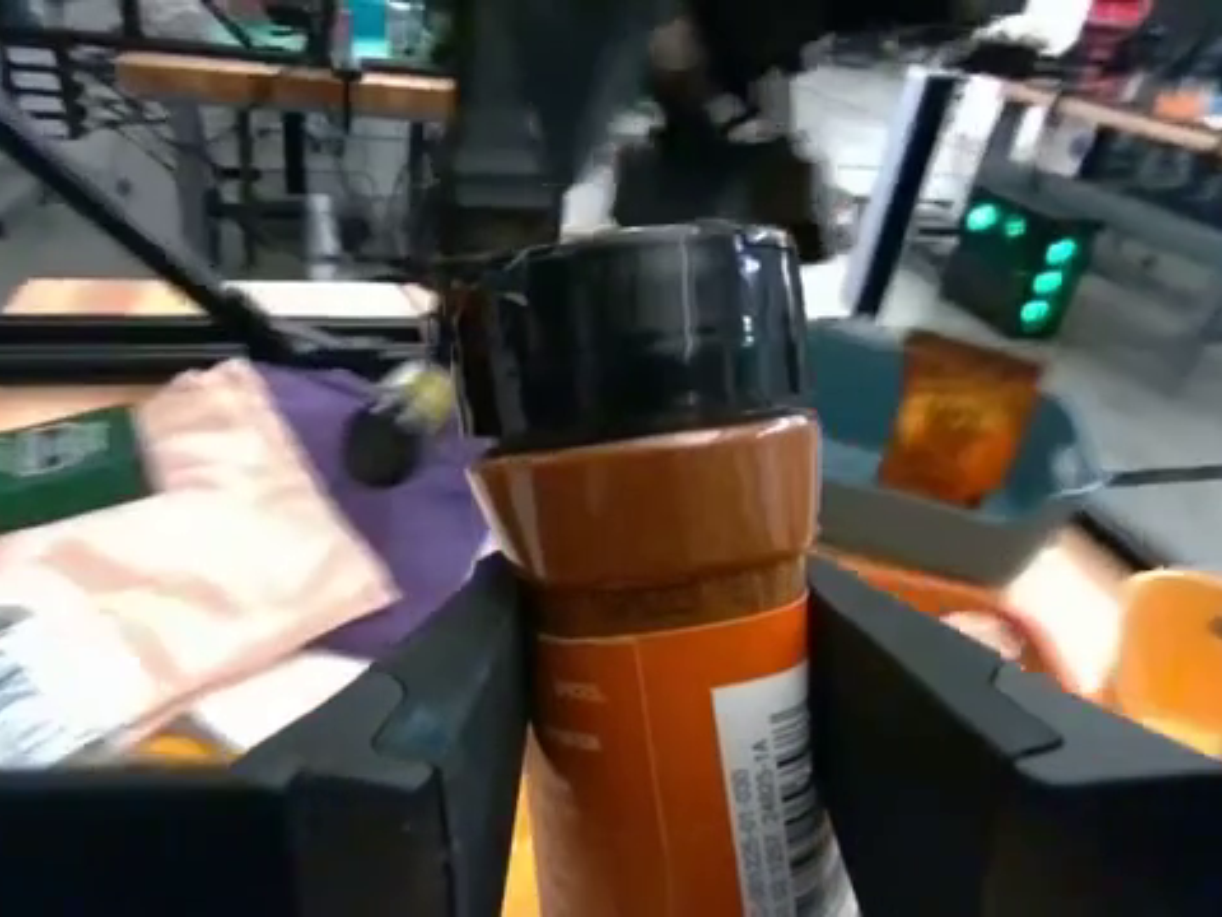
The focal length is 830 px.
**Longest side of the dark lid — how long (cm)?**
Around 3.9 centimetres

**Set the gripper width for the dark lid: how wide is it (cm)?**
Around 2.1 centimetres

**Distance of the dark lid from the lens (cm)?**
Around 8.3 centimetres

